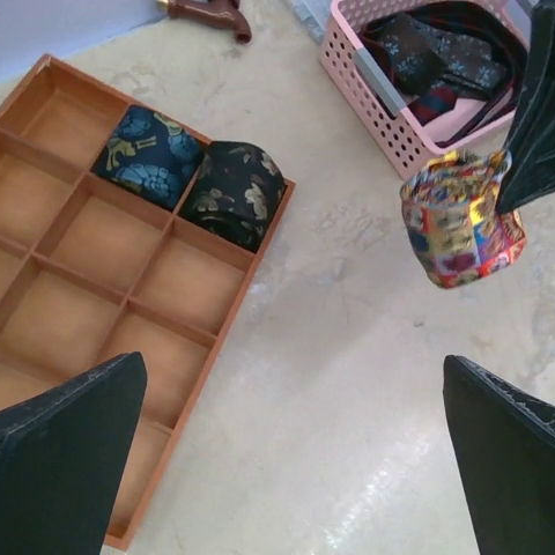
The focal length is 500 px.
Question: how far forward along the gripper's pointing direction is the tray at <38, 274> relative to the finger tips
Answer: 21.5 centimeters from the fingertips.

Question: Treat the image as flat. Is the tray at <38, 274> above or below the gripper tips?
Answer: In the image, the tray at <38, 274> is above the gripper tips.

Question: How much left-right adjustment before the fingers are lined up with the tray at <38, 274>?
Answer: That's 23.9 centimeters to the left.

